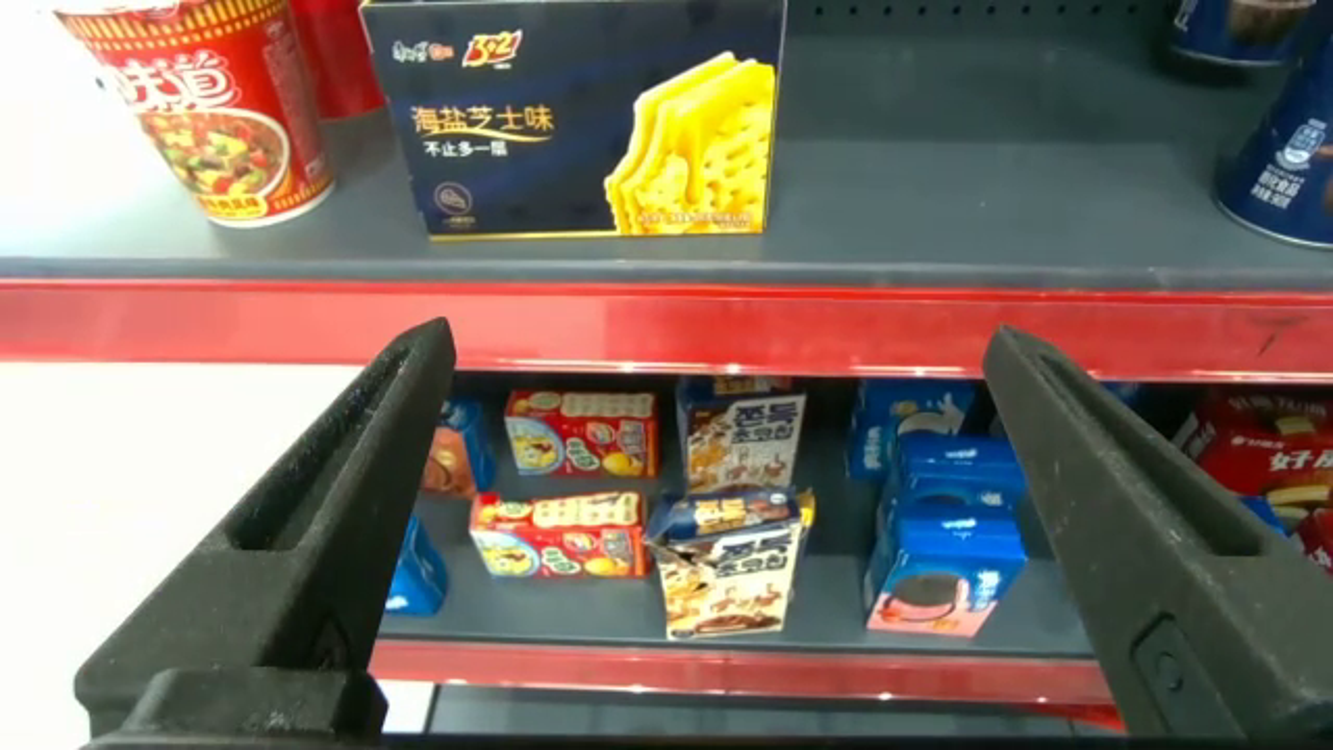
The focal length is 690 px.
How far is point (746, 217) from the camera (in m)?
0.315
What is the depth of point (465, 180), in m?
0.302
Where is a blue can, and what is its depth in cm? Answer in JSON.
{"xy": [1275, 188], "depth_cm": 30.7}
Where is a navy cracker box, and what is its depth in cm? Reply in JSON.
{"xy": [586, 111], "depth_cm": 27.7}
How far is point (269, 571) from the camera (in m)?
0.076
